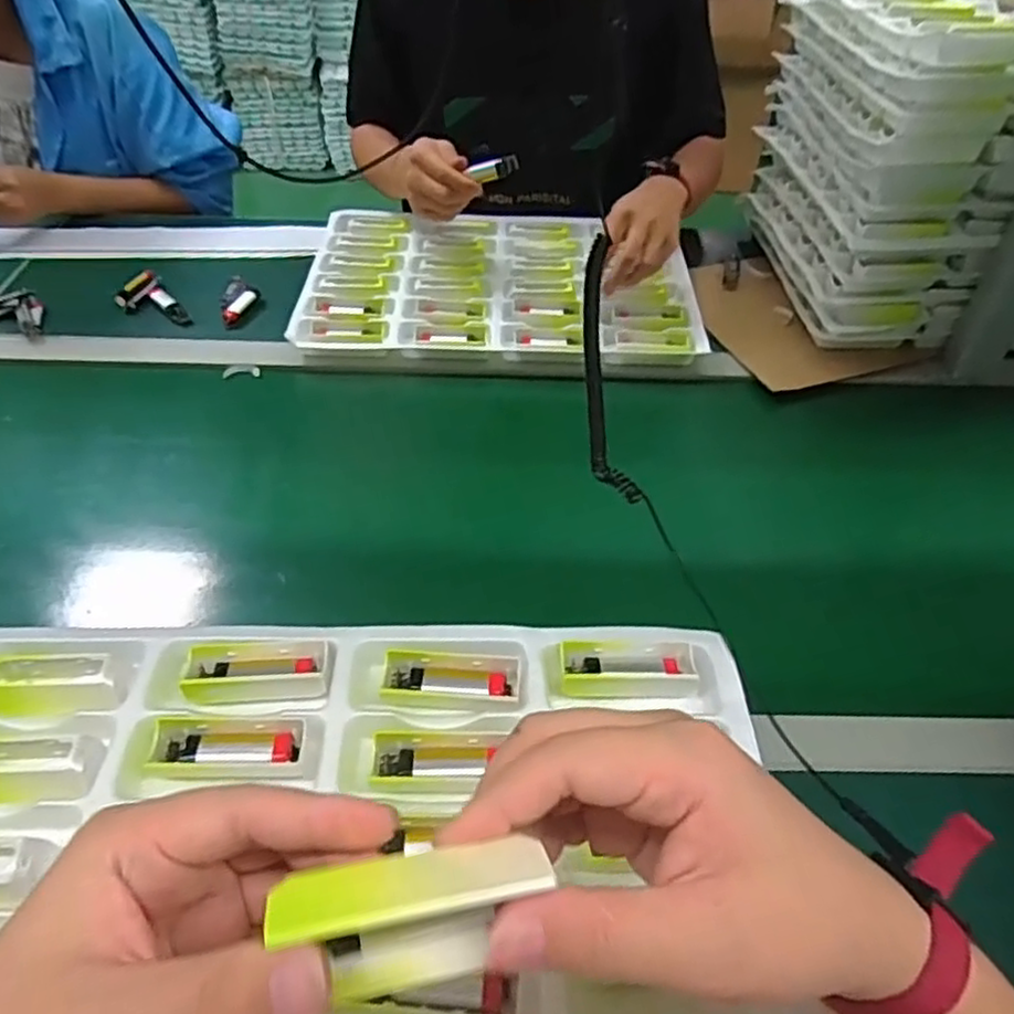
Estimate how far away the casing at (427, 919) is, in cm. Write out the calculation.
Edges: (263, 938), (557, 885)
Physical size: about 8.4 cm
Size in pixels = sqrt((557 - 263)^2 + (938 - 885)^2) = 299 px
Focal length: about 740 px
Distance from the camera = focal length * physical size / size in pixels = 740 * 8.4 / 299 = 20.8 cm
